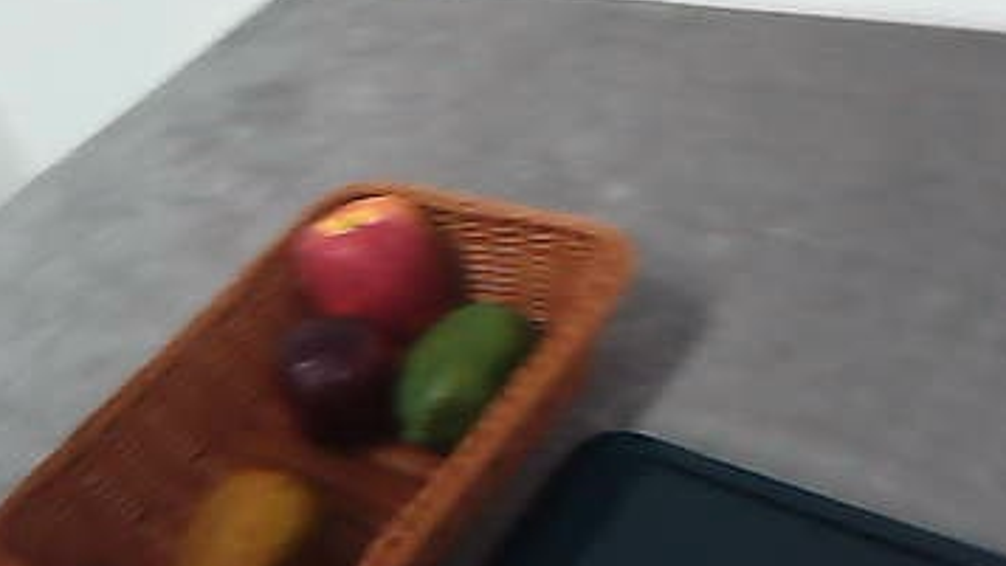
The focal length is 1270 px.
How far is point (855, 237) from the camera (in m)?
0.638
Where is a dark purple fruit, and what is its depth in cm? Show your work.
Position in the image: (339, 367)
Opposite edges: (339, 319), (339, 443)
Apparent size = 443 - 319 = 124 px
Physical size ~ 5.7 cm
Distance = focal length * physical size / apparent size = 1270 * 5.7 / 124 = 58.4 cm
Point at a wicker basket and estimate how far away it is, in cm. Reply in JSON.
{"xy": [83, 544], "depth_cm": 57.8}
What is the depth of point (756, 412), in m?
0.568
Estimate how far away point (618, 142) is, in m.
0.755
